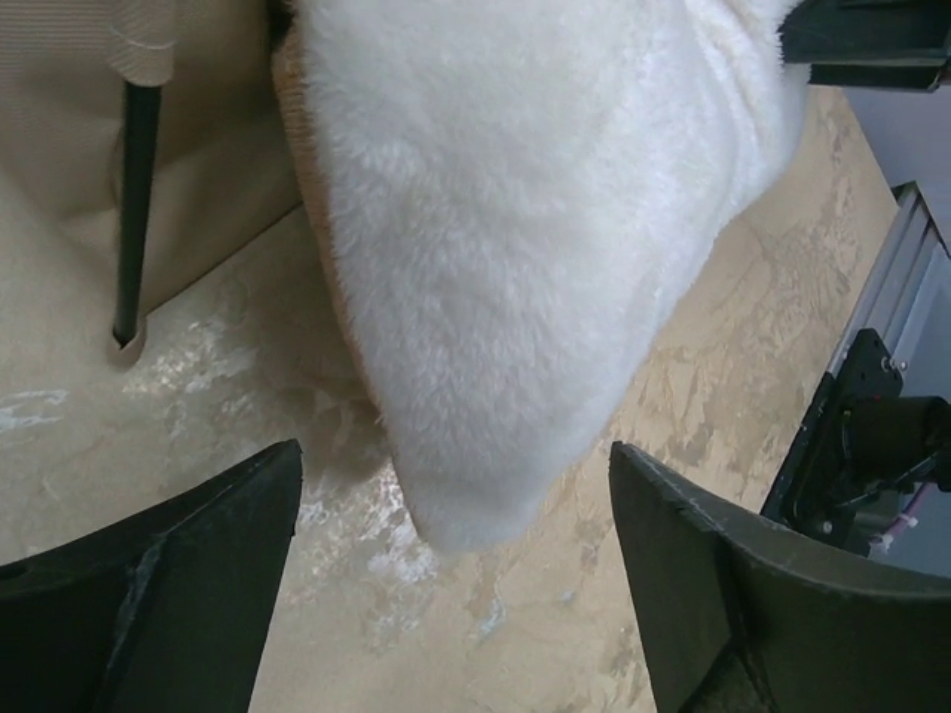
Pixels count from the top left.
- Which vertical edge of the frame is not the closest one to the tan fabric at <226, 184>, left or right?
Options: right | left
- right
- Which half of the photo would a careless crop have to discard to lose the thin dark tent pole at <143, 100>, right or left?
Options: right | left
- left
